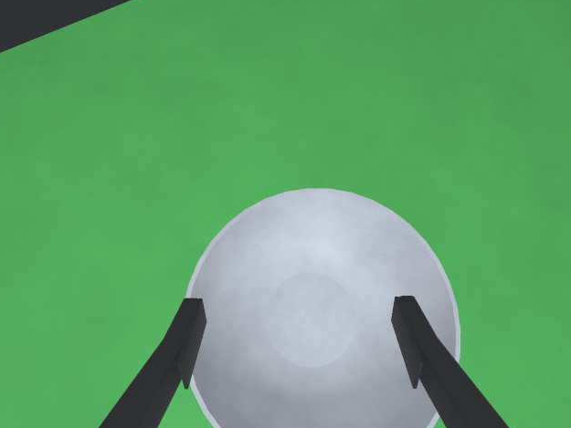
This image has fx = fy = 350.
[request] Distance, the spot at (298, 258) to the bowl located at (315, 318) in cm?
[reply] Roughly 4.8 centimeters
[request] Looking at this photo, would you say the spot at (487, 345) is nearer to the camera than the spot at (418, 115)? Answer yes or no.
[reply] Yes
[request] I want to know how far the spot at (367, 373) is from the spot at (44, 97). Use cm.
[reply] Roughly 35.9 centimeters
[request] How far from the camera would you say the bowl located at (315, 318) is in cm?
[reply] Roughly 27.5 centimeters
[request] What's the straight distance from the spot at (431, 138) over to the spot at (418, 115) in cm?
[reply] Roughly 2.6 centimeters
[request] What's the camera's distance to the spot at (367, 373) in cm?
[reply] Roughly 25.8 centimeters
[request] How much distance separates the camera from the spot at (44, 97) in cm?
[reply] Roughly 31.3 centimeters
[request] Out of the spot at (298, 258) and the spot at (431, 138), which is closer in?
[reply] The spot at (298, 258)
